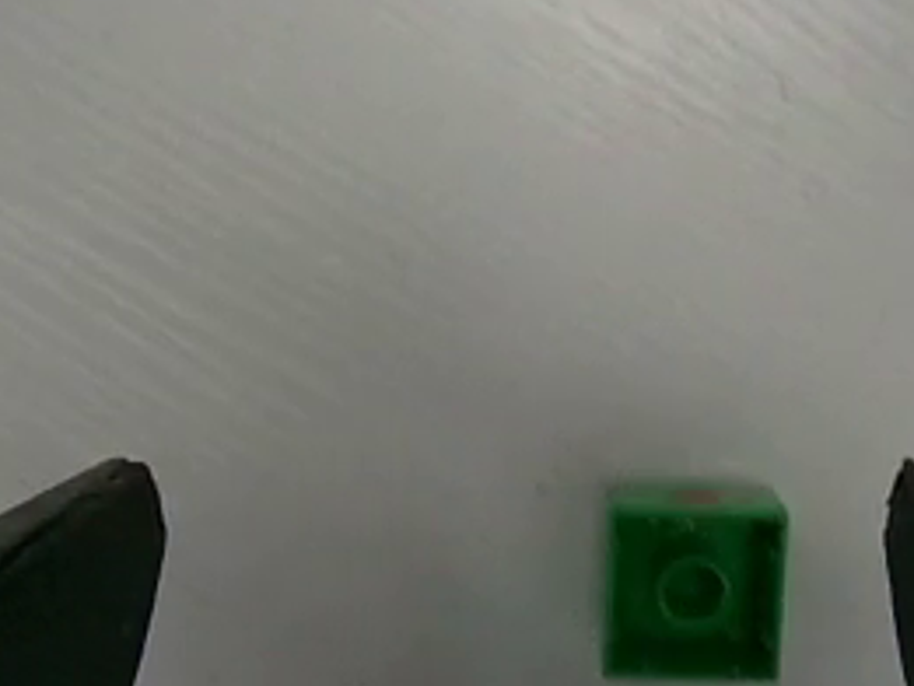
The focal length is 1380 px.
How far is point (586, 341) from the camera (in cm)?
25.7
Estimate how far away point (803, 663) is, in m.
0.27
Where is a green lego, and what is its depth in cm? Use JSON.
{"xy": [698, 547], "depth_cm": 24.4}
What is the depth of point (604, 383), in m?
0.26
